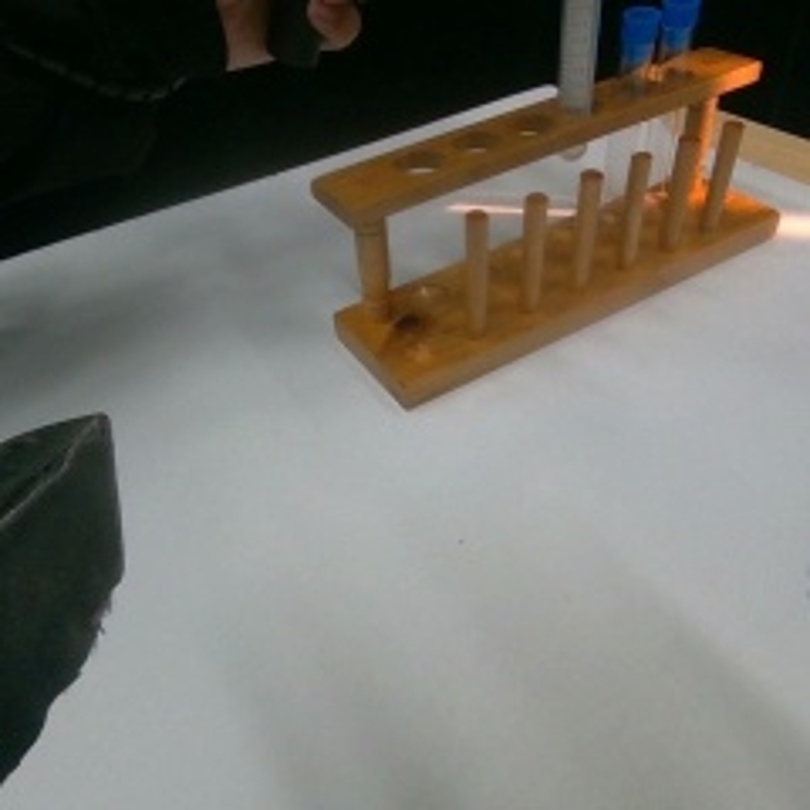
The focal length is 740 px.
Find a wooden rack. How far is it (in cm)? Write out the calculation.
Position in the image: (433, 329)
Edges: (517, 108), (590, 322)
Apparent size = sqrt((590 - 517)**2 + (322 - 108)**2) = 226 px
Actual size ~ 10.5 cm
Distance from the camera = focal length * actual size / apparent size = 740 * 10.5 / 226 = 34.4 cm
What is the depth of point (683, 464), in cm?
28.5
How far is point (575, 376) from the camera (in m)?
0.328
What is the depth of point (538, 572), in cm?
25.4
